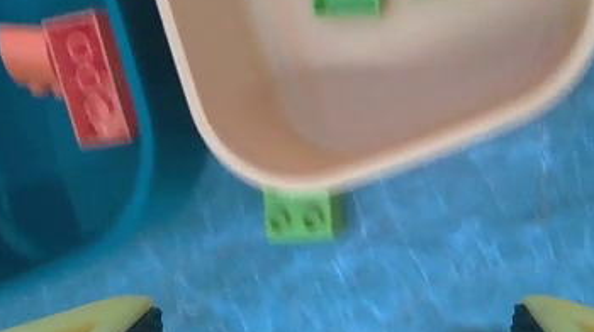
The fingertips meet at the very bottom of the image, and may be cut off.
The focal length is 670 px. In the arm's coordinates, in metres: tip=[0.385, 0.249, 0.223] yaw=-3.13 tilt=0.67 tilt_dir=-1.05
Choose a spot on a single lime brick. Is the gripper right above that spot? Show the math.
Single lime brick: at (301, 214)
Going straight down, the gripper lands at: (510, 212)
Gap right in the picture ≈ -0.087 m
Gap up in the picture ≈ -0.002 m
Picture right, in the arm's axes = (cos(yaw), sin(yaw)) = (cos(-3.13), sin(-3.13)) = (-1.000, -0.012)
Picture up, in the arm's axes = (-sin(yaw), cos(yaw)) = (0.012, -1.000)
Move = gap right * picture right + gap up * picture up = -0.087 * (-1.000, -0.012) + (-0.002) * (0.012, -1.000) = (0.087, 0.003) m
Target = tip + move = (0.385, 0.249) + (0.087, 0.003) = (0.472, 0.252) m
Distance to move = sqrt(0.087^2 + 0.003^2) = 0.087 m
Lined up (within 0.02 m)? 0.087 >= 0.02, so no
